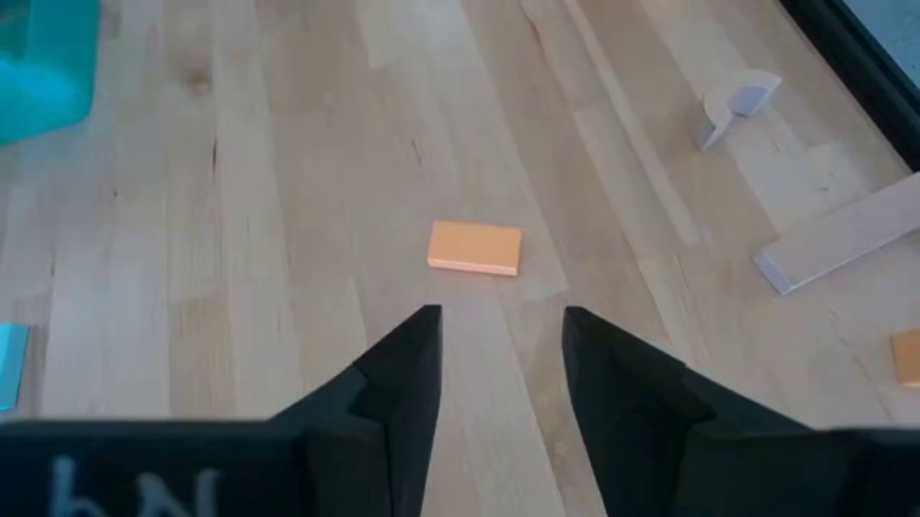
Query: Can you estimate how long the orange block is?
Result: 64 millimeters
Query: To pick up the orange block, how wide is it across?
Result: 34 millimeters
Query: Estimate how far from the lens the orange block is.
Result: 316 millimeters
